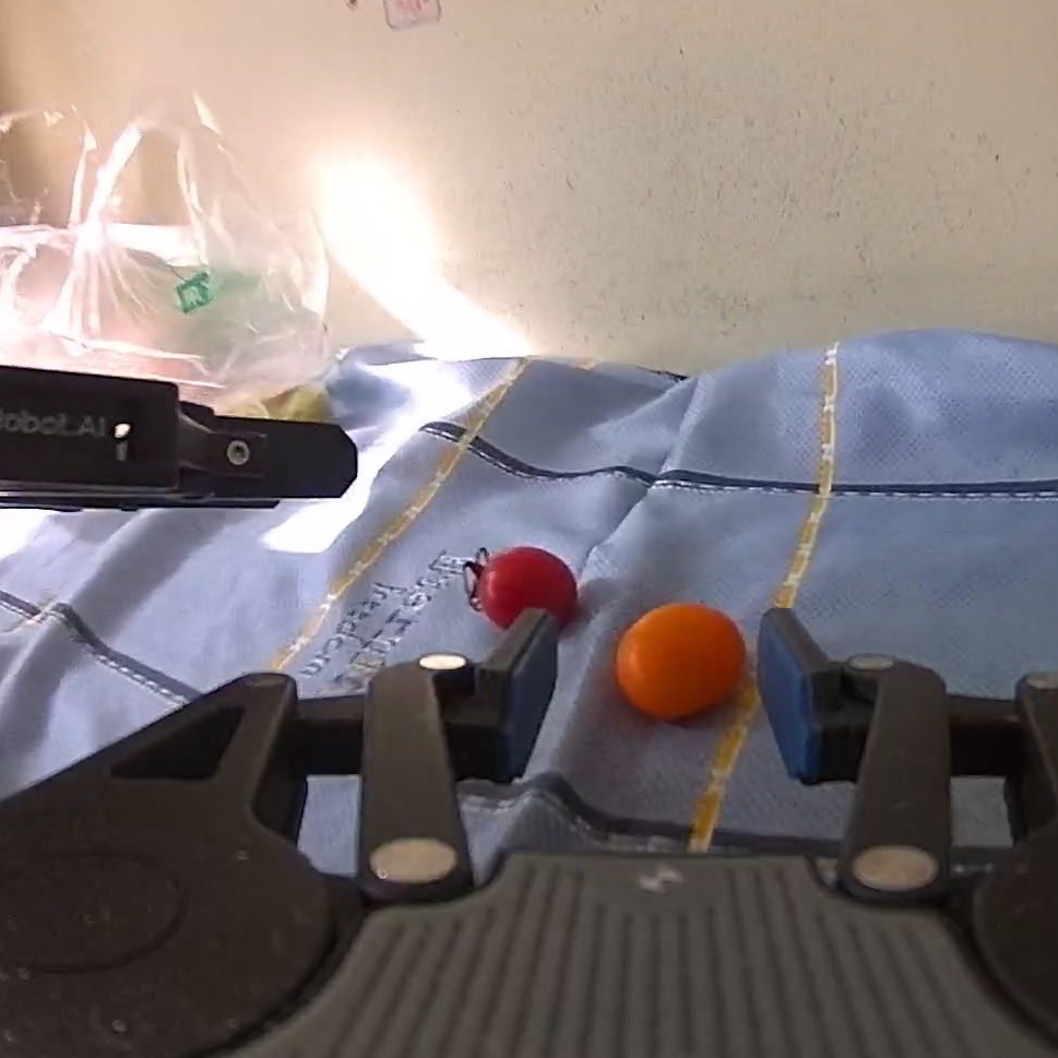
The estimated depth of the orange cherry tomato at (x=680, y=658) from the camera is seven inches.
